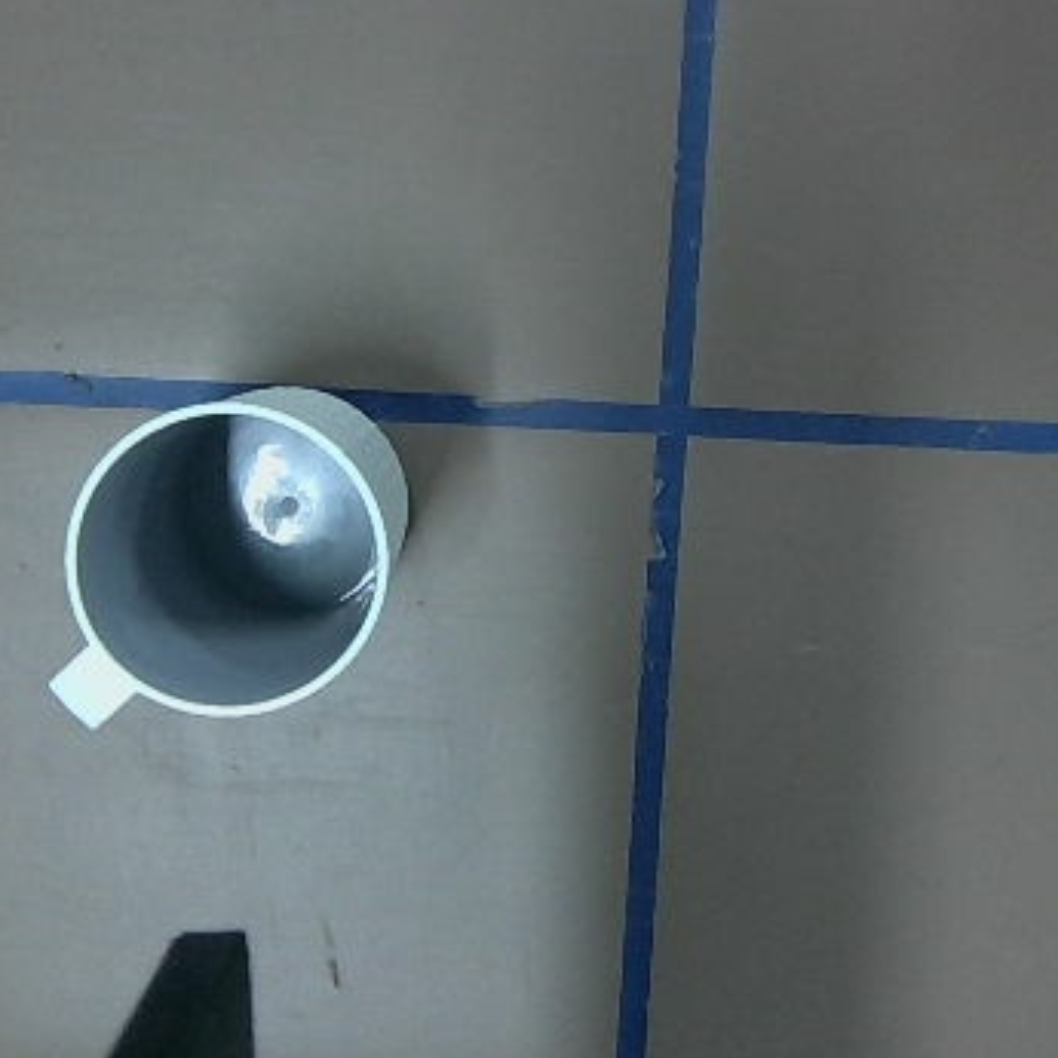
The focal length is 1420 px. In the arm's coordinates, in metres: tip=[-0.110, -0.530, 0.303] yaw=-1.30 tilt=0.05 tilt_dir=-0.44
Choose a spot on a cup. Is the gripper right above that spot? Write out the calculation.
Cup: at (237, 529)
Where the gripper would land: (579, 562)
Gap right in the picture ≈ -0.111 m
Gap up in the picture ≈ 0.014 m
Picture right, in the arm's axes = (cos(yaw), sin(yaw)) = (cos(-1.30), sin(-1.30)) = (0.267, -0.964)
Picture up, in the arm's axes = (-sin(yaw), cos(yaw)) = (0.964, 0.267)
Move = gap right × picture right + gap up × picture up = -0.111 × (0.267, -0.964) + 0.014 × (0.964, 0.267) = (-0.016, 0.111) m
Goal = tip + move = (-0.110, -0.530) + (-0.016, 0.111) = (-0.126, -0.419) m
Length of the move = √((-0.016)² + 0.111²) = 0.112 m
Lined up (within 0.02 m)? 0.112 ≥ 0.02, so no
